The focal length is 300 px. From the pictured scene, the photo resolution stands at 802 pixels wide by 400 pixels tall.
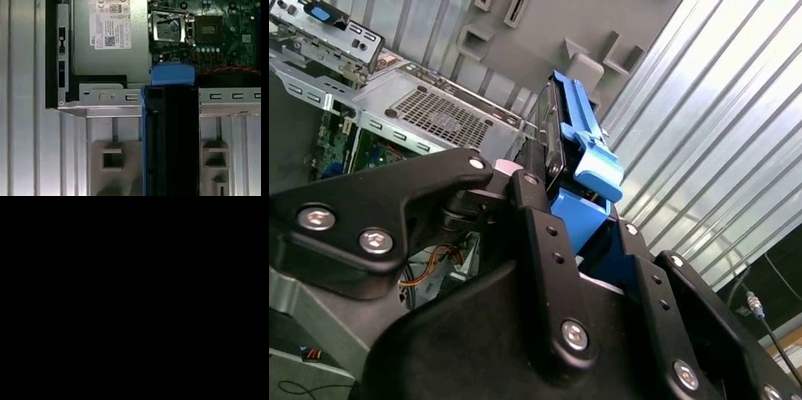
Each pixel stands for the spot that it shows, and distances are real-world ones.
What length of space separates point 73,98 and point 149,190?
0.188m

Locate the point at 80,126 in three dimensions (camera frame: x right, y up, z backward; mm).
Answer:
(-76, -44, -466)

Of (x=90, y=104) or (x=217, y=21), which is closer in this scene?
(x=90, y=104)

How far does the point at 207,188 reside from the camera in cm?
43.8

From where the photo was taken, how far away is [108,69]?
31.2 centimetres

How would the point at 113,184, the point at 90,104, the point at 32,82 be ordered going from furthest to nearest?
the point at 32,82, the point at 113,184, the point at 90,104

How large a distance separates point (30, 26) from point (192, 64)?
0.255 meters

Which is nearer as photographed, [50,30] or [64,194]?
[50,30]

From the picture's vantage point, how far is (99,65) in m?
0.313

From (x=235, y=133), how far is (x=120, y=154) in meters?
0.179

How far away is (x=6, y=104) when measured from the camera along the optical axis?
474 mm

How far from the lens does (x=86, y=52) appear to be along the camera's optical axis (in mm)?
315

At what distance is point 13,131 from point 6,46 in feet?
0.426

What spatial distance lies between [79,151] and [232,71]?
10.30 inches

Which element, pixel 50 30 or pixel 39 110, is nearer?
pixel 50 30

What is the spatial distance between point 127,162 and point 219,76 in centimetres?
21.1

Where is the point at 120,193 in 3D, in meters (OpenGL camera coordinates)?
(-0.014, -0.142, -0.444)

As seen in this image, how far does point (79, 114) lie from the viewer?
42.8 cm

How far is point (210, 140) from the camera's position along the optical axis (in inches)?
17.86

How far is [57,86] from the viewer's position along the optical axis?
303mm

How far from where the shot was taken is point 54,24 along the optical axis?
0.311m

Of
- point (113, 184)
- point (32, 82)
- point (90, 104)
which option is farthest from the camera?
point (32, 82)

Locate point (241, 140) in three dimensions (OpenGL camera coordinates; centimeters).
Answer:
(17.1, -6.6, -45.4)
